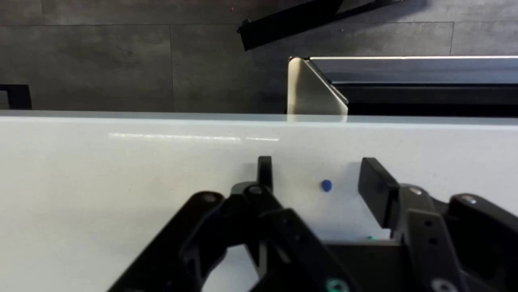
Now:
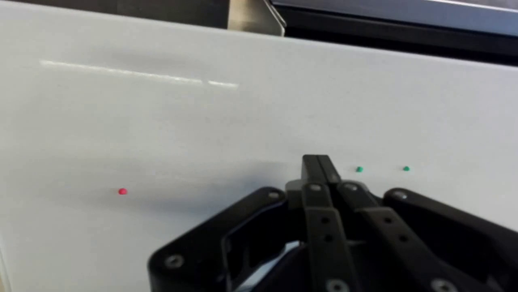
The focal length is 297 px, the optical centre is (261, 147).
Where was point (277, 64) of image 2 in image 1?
[348, 151]
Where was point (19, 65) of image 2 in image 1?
[94, 173]
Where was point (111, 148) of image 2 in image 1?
hidden
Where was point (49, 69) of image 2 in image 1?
[121, 175]
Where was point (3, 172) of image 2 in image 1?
[76, 277]
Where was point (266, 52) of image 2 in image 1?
[336, 140]
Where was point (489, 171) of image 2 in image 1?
out of view
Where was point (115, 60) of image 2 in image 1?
[181, 161]
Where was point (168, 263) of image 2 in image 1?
on the gripper
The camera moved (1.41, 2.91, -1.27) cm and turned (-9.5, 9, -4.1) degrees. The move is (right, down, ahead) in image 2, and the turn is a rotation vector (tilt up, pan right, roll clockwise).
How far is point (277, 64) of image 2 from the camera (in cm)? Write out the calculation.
Same point in image 1: (348, 151)
Lens distortion: small
Corrected for the turn = (348, 151) rotated by (9.5, -9, 4.1) degrees = (301, 106)
Parallax in y = 106 - 64 = 42 px
Pixels from centre = 106 - 147 = -41 px
Depth = (focal length * move down - pixels from centre * move ahead) / parallax = (297 * 2.91 - (-41) * (-1.27)) / 42 = (864.27 - 52.07) / 42 = 812.2 / 42 = 19.3 cm
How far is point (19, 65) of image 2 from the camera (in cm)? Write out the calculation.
Same point in image 1: (94, 173)
Lens distortion: small
Corrected for the turn = (94, 173) rotated by (9.5, -9, 4.1) degrees = (26, 109)
Parallax in y = 109 - 65 = 44 px
Pixels from centre = 109 - 147 = -38 px
Depth = (focal length * move down - pixels from centre * move ahead) / parallax = (297 * 2.91 - (-38) * (-1.27)) / 44 = (864.27 - 48.26) / 44 = 816.01 / 44 = 18.5 cm
